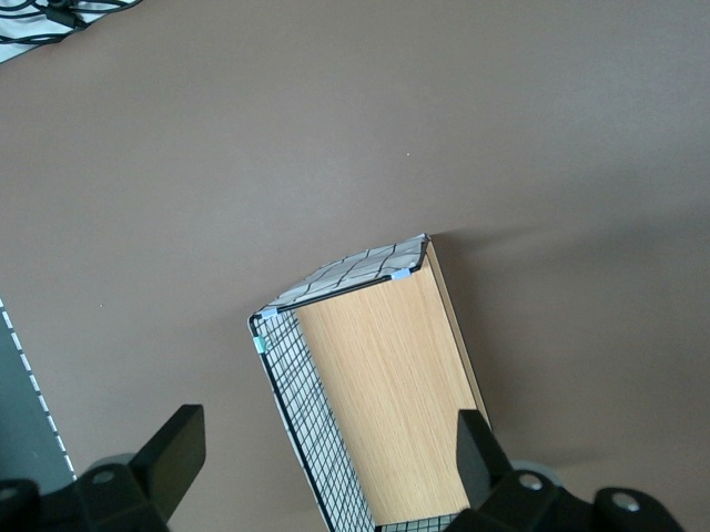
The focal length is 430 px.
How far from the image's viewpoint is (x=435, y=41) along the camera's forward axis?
1.740ft

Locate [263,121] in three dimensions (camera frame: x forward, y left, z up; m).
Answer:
(0.585, 0.129, 0.205)

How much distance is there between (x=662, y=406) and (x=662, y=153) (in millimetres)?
322

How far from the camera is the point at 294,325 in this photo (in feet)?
1.627

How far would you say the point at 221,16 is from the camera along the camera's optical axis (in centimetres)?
57.4

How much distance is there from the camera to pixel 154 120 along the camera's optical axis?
613mm

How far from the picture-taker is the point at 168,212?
630 mm

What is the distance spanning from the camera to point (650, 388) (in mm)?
557

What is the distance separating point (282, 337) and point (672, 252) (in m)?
0.482

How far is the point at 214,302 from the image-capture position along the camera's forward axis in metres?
0.640

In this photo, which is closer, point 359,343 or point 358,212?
point 359,343

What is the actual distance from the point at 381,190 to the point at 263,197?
0.165 m

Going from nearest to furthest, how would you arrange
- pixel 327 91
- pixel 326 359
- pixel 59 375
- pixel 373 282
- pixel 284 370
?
pixel 373 282, pixel 284 370, pixel 326 359, pixel 327 91, pixel 59 375

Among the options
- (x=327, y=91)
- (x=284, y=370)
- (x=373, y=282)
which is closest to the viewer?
(x=373, y=282)

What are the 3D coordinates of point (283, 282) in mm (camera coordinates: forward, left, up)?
(618, 107, -15)

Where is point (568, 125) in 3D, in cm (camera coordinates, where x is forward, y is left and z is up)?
(52.1, -25.6, 17.8)

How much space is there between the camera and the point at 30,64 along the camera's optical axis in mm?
632

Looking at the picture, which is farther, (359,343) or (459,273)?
(459,273)

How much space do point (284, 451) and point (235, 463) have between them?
3.42 inches

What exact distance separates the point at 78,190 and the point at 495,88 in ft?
2.017

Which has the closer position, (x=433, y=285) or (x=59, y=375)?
(x=433, y=285)

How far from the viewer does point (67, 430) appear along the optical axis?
0.722m

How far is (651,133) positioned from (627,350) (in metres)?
0.271
